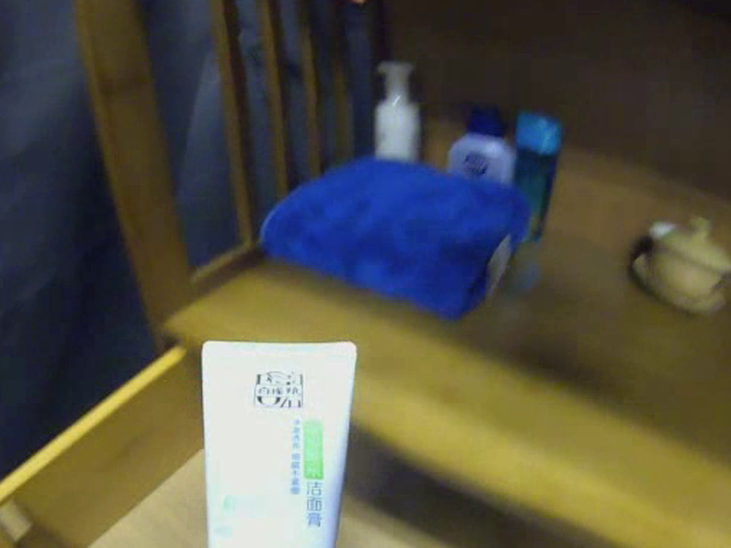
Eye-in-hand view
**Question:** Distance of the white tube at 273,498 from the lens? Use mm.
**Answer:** 103 millimetres

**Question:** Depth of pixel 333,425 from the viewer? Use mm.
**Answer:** 113 millimetres

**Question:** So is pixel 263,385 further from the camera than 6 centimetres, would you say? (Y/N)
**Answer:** Y

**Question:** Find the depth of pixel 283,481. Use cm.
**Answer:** 10.5 centimetres

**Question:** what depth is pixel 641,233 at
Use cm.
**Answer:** 58.7 centimetres

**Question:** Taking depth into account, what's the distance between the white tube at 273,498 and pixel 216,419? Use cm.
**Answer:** 2.8 centimetres

